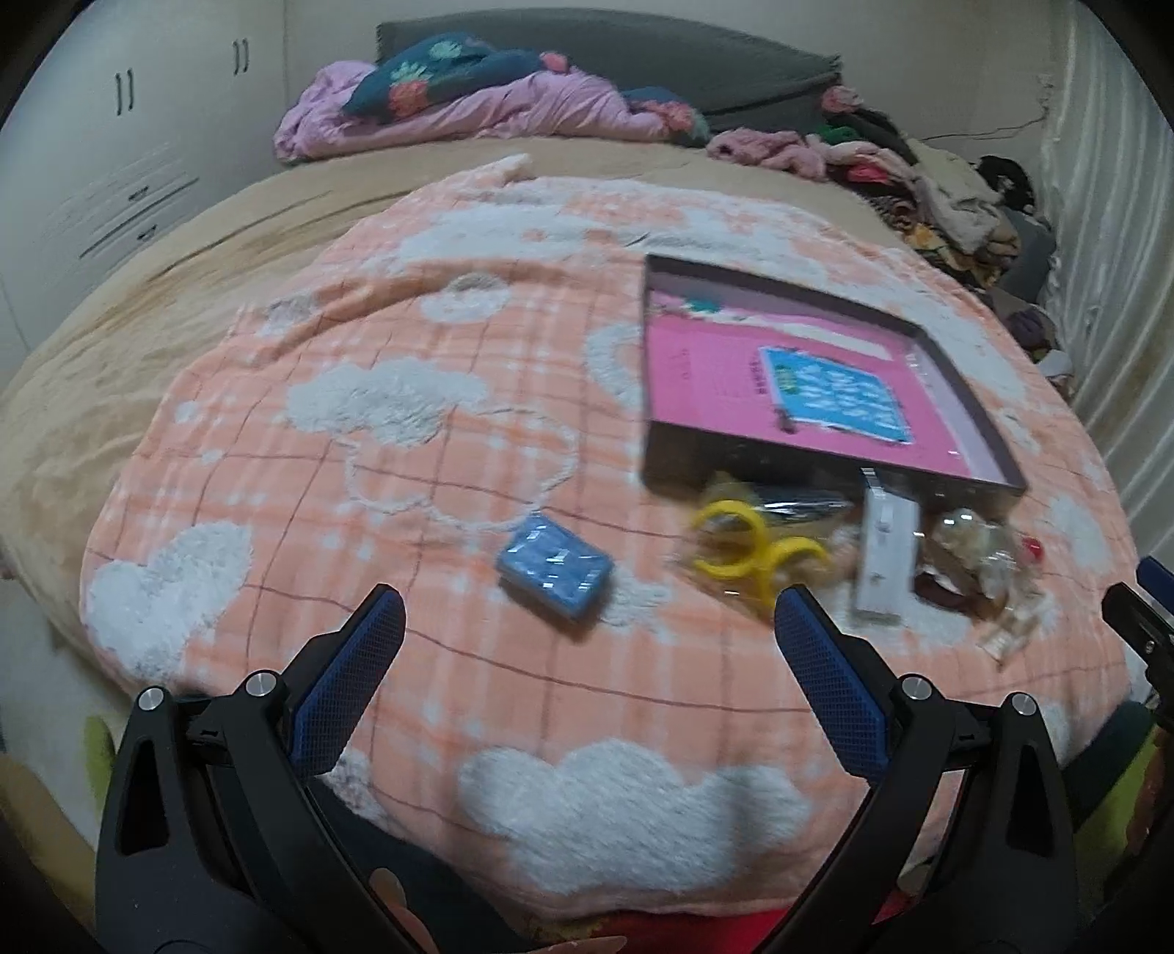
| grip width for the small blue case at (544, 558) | 4.3 cm |
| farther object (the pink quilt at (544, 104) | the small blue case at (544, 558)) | The pink quilt |
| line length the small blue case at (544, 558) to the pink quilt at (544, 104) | 148.7 cm |
